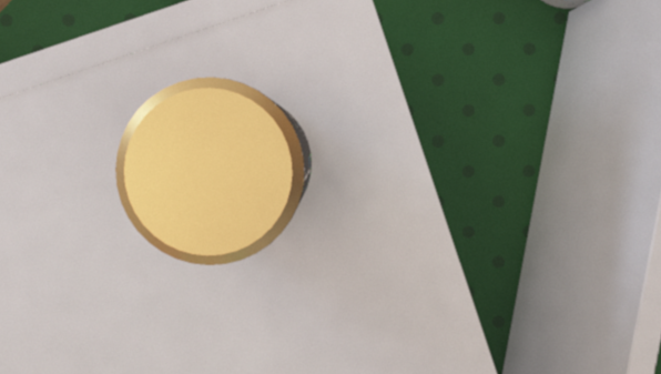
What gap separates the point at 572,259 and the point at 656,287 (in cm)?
11.9

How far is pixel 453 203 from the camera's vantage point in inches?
25.69

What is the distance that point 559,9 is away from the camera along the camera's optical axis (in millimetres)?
644

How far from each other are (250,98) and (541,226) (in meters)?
0.384

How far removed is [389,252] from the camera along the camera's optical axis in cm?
41.0

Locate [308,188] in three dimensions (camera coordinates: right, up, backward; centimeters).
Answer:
(-1.1, -0.1, -40.8)

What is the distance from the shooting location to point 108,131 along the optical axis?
0.406 meters

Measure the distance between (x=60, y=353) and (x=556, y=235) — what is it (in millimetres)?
338

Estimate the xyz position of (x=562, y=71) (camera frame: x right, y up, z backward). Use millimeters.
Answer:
(179, 89, -630)

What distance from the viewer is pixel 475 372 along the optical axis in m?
0.413

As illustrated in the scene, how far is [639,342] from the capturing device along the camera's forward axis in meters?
0.412

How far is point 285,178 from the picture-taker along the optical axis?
28.5 cm

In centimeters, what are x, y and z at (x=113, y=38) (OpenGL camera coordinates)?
(-10.6, 7.3, -40.3)

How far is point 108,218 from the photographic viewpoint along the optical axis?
40.9cm

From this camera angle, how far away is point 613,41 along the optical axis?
0.521m
